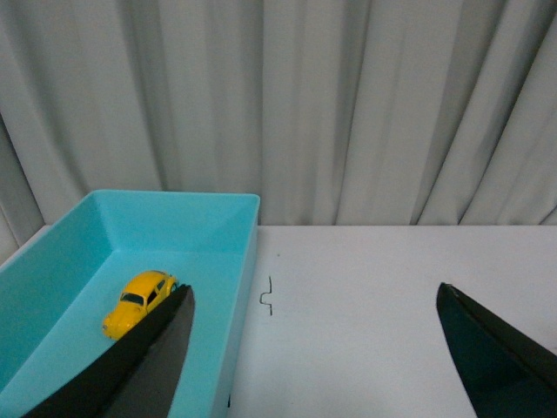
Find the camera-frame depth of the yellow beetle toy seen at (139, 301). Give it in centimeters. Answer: about 39.5 cm
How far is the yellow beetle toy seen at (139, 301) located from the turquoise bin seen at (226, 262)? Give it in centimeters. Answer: about 14.5 cm
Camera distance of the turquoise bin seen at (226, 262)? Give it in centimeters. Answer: about 51.1 cm
